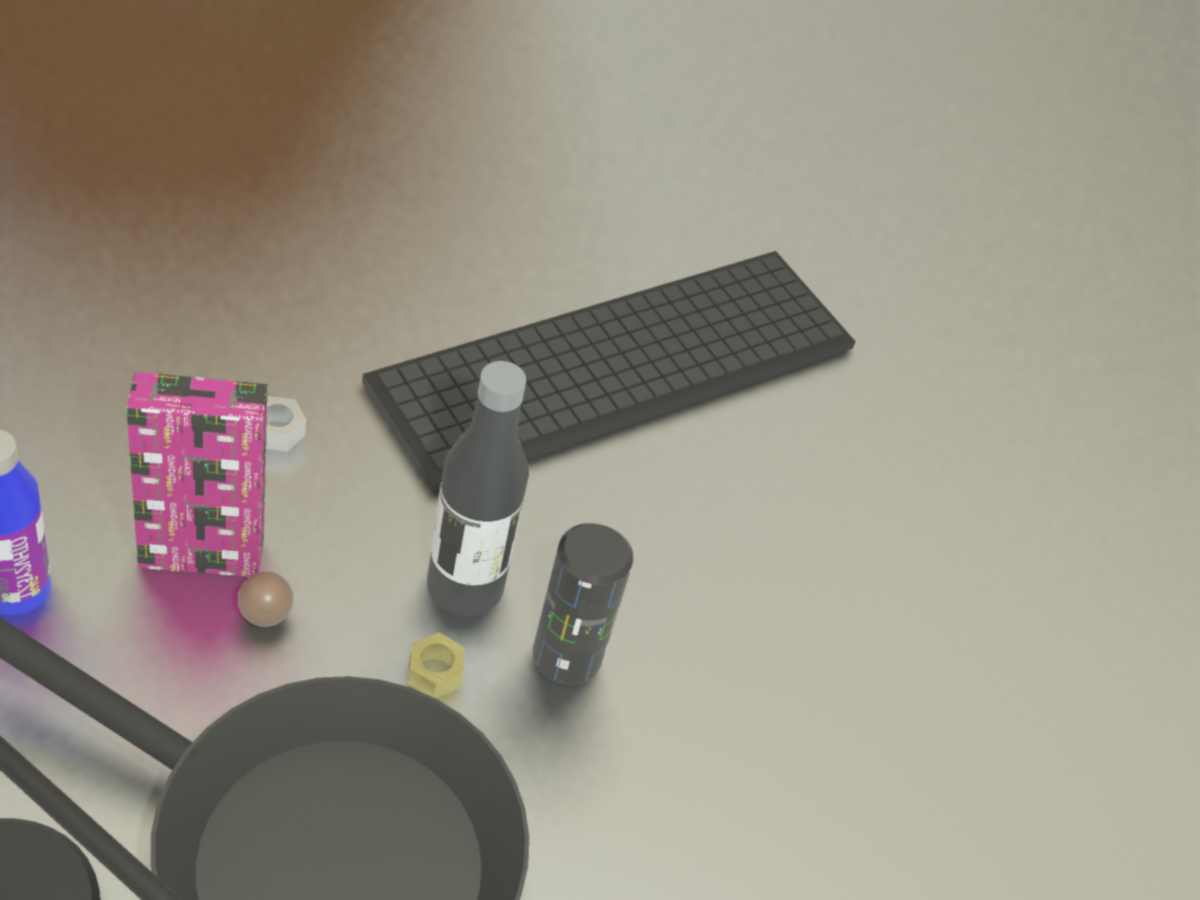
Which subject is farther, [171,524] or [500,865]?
[171,524]

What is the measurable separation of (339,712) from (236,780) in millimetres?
82

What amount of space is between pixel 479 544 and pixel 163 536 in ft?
0.755

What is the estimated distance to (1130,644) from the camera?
4.274 feet

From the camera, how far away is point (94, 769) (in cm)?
107.6

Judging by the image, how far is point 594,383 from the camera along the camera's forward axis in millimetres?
1368

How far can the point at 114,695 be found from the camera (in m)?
1.054

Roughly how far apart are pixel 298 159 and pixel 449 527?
1.743 ft

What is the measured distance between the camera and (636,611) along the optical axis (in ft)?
4.065

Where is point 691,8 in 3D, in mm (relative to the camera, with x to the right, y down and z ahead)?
(103, -496, 1801)

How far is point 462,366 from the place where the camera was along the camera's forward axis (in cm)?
135.8

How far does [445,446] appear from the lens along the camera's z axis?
1293 mm

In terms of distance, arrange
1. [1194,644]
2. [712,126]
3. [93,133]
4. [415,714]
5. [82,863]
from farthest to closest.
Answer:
[712,126] > [93,133] > [1194,644] > [415,714] > [82,863]

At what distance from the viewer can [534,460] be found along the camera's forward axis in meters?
1.322

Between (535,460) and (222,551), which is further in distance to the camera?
(535,460)

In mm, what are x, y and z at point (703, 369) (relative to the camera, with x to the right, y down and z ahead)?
(91, -70, 1403)

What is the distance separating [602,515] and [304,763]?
12.84 inches
